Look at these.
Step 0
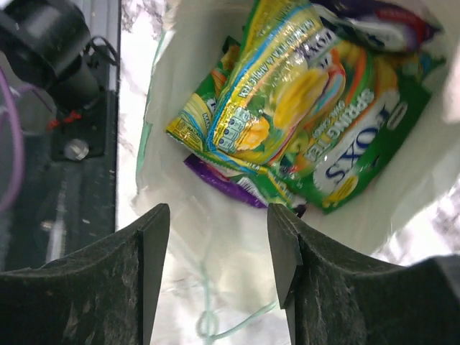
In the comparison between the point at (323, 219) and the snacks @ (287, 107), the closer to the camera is the snacks @ (287, 107).
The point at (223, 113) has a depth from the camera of 21.3 centimeters.
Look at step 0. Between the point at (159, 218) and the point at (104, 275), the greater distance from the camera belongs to the point at (159, 218).
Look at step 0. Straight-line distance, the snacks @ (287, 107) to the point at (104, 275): 17.6 centimeters.
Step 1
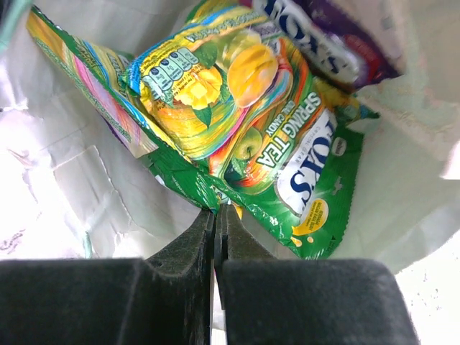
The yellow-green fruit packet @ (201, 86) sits 14.8 centimeters from the camera.
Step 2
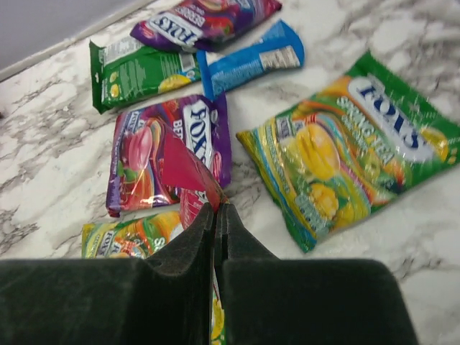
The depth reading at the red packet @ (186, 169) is 13.4 centimeters.
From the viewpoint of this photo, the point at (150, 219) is 28.3 centimeters away.
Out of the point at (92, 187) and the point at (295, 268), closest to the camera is the point at (295, 268).
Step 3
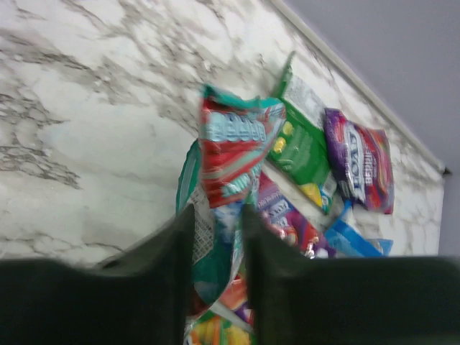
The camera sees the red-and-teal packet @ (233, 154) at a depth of 12.1 centimeters.
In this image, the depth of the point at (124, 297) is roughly 4.8 centimeters.
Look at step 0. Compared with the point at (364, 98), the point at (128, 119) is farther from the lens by 17.4 centimeters.
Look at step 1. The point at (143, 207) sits 28.8 centimeters from the camera.
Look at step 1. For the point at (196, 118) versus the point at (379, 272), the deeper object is the point at (196, 118).
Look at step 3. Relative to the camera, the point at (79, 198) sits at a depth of 23.0 centimeters.
